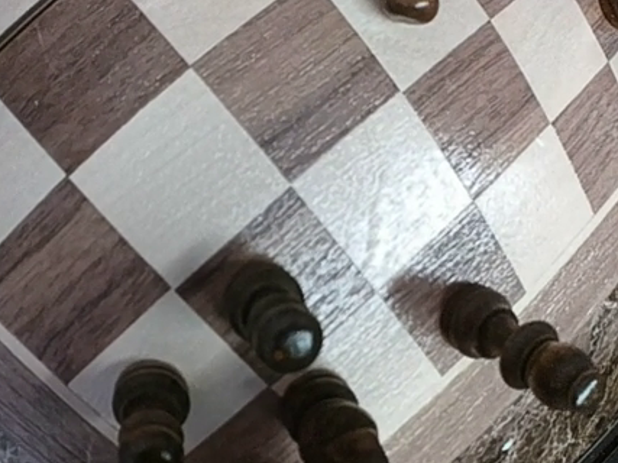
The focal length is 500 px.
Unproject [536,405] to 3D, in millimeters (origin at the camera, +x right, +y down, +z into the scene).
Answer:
(83, 61, 159)

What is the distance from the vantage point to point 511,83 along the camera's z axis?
0.108m

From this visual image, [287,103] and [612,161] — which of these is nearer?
[287,103]

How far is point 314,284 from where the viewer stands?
0.332ft

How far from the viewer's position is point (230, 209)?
0.308ft

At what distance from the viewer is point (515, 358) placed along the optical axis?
8.7 cm

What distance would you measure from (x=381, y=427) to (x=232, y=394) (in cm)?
3.8

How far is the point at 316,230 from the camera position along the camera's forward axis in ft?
0.326

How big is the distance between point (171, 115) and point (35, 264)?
0.126ft

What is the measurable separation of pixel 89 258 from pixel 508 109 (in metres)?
0.097

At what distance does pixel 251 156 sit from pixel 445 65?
4.7 centimetres

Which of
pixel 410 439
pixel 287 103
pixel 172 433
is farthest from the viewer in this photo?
pixel 410 439

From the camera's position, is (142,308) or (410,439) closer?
(142,308)

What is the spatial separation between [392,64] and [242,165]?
0.124 feet

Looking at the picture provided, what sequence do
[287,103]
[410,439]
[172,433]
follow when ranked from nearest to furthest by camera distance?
[172,433] → [287,103] → [410,439]

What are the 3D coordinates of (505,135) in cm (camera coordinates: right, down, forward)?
(4.6, -2.3, 10.9)

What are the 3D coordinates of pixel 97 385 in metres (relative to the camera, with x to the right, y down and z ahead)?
(-0.043, 0.031, 0.091)

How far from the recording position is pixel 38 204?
83 mm

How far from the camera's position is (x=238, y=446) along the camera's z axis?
0.336ft

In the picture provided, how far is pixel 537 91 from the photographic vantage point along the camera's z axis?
0.362 feet

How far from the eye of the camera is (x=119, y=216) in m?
0.088

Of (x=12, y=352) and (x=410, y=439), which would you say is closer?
(x=12, y=352)

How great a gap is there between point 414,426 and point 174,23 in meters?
0.105
